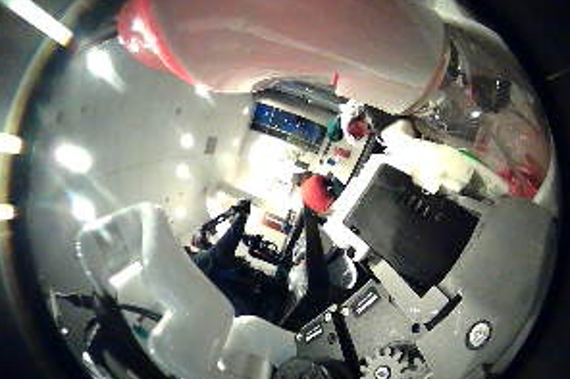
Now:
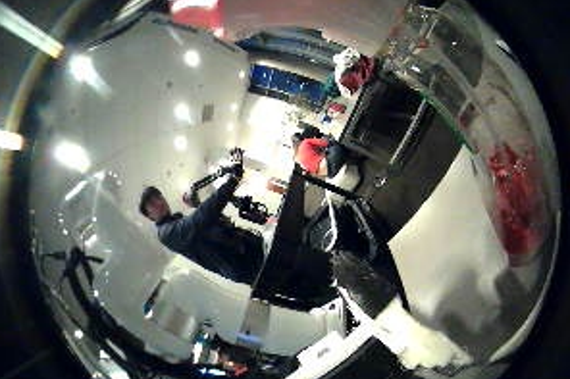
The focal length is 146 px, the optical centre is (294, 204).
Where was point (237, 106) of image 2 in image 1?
[239, 141]
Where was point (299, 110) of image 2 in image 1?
[297, 150]
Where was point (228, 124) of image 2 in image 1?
[228, 157]
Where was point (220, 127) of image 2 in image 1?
[221, 160]
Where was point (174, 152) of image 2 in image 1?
[175, 180]
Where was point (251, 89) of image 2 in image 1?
[252, 126]
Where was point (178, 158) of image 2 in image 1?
[178, 187]
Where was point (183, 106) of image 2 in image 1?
[189, 135]
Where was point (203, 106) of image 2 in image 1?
[207, 138]
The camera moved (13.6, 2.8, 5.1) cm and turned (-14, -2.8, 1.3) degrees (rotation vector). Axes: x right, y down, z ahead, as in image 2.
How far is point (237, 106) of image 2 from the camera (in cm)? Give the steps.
In image 1: (239, 141)
Lens distortion: too large to triangulate
Depth ~ 525.2 cm
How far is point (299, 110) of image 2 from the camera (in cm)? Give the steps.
In image 1: (297, 150)
Lens distortion: too large to triangulate
Depth ~ 547.7 cm
